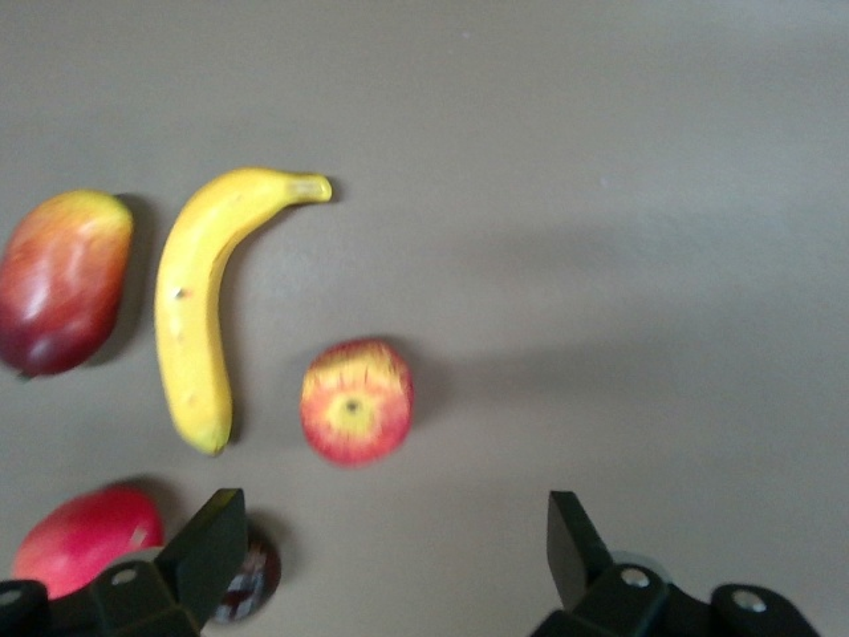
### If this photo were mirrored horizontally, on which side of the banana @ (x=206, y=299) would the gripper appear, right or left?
left

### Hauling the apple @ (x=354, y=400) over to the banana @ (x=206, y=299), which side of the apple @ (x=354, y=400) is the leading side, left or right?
left

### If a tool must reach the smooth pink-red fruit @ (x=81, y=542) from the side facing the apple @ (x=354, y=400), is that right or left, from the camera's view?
right

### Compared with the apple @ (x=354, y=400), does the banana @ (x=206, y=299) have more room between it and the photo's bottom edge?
yes

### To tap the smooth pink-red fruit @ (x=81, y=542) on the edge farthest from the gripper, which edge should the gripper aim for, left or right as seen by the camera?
left

